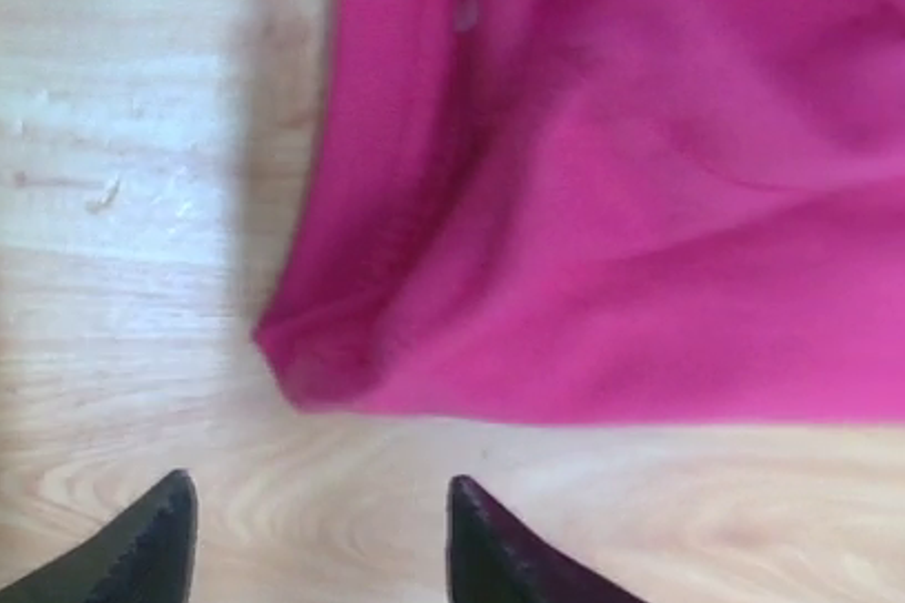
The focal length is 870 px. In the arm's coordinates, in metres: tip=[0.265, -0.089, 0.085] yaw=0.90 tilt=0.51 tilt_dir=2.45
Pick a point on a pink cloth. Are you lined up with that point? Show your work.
Pink cloth: pixel (673, 131)
Where the gripper would land: (319, 382)
Gap right in the image ~ 0.067 m
Gap up in the image ~ 0.058 m
Image right, in the arm's axes = (cos(yaw), sin(yaw)) = (cos(0.90), sin(0.90)) = (0.622, 0.783)
Image up, in the arm's axes = (-sin(yaw), cos(yaw)) = (-0.783, 0.622)
Move = gap right * image right + gap up * image up = 0.067 * (0.622, 0.783) + 0.058 * (-0.783, 0.622) = (-0.004, 0.089) m
Goal = tip + move = (0.265, -0.089) + (-0.004, 0.089) = (0.261, 0.000) m
Length of the move = sqrt((-0.004)**2 + 0.089**2) = 0.089 m
Lined up (within 0.02 m)? 0.089 >= 0.02, so no
